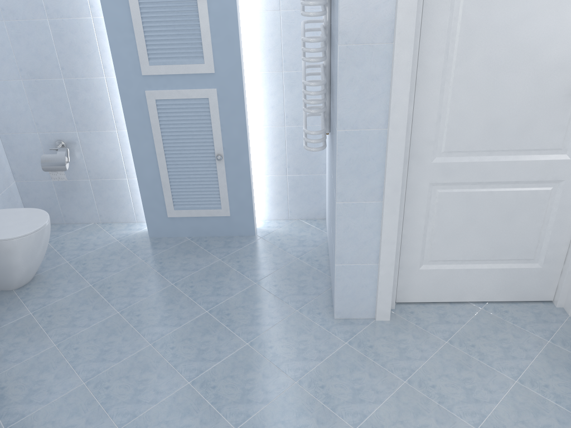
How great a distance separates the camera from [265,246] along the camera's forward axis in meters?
3.10

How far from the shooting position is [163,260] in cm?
301

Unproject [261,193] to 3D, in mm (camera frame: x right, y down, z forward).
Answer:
(-157, -135, 3282)

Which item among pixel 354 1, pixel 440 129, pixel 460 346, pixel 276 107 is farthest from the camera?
pixel 276 107

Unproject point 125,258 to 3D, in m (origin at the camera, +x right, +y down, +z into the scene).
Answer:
(-0.99, 0.27, 3.05)

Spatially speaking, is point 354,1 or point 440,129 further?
point 440,129

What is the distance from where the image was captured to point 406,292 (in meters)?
2.54

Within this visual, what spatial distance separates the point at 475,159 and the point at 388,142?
0.45m

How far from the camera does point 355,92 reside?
1.92 metres

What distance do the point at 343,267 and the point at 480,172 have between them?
0.75m

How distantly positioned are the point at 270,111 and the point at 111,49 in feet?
3.11

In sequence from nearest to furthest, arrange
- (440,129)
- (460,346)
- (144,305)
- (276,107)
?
(440,129) < (460,346) < (144,305) < (276,107)

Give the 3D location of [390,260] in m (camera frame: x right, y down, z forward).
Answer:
(0.49, 0.22, 2.29)

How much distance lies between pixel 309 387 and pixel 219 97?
161 centimetres

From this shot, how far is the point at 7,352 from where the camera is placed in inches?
93.7

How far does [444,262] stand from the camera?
96.5 inches

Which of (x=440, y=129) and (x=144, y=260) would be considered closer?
(x=440, y=129)

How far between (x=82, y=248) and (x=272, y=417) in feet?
5.89

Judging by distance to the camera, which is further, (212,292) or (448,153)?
(212,292)

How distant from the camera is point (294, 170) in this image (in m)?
3.19

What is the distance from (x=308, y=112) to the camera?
7.15ft

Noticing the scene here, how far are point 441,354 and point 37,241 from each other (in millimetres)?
2147

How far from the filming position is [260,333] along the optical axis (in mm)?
2425
